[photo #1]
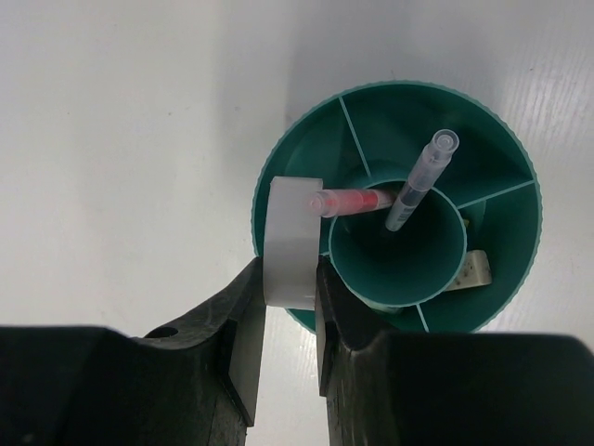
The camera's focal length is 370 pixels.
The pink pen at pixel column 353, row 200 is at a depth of 0.145 metres.
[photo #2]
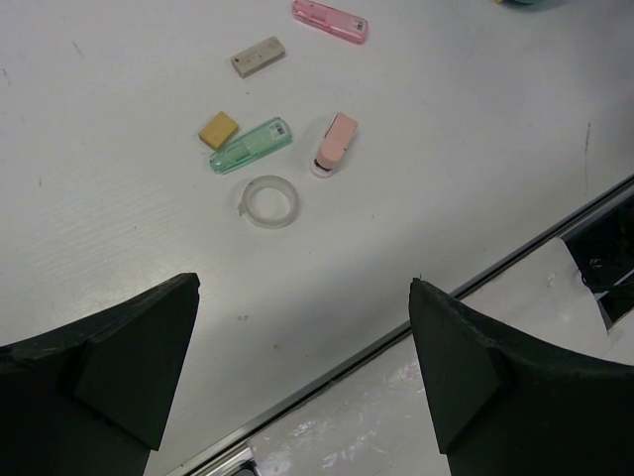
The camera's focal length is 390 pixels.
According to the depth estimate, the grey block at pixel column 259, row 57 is 0.390 metres from the camera.
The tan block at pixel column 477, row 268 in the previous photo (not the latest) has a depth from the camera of 0.211 metres.
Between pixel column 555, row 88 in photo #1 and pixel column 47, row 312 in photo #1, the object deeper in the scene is pixel column 47, row 312 in photo #1.
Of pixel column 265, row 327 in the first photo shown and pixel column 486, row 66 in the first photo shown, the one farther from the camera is pixel column 265, row 327 in the first photo shown.
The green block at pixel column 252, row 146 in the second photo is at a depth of 0.373 metres.
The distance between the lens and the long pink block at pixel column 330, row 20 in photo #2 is 0.415 metres.
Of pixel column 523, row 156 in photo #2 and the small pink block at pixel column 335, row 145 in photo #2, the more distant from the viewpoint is pixel column 523, row 156 in photo #2.
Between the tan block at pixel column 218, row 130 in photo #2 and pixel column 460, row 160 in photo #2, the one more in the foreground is the tan block at pixel column 218, row 130 in photo #2.
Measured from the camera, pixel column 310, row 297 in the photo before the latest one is 0.140 metres away.
